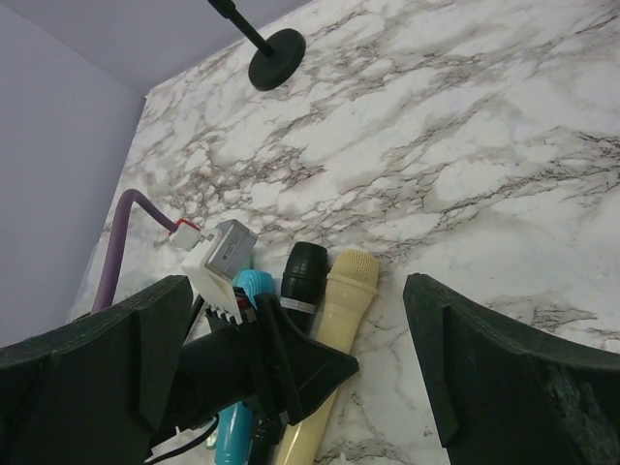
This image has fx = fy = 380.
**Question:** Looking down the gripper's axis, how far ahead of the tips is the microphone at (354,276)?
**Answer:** Looks like 123 mm.

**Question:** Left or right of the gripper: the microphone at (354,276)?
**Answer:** Confirmed: right.

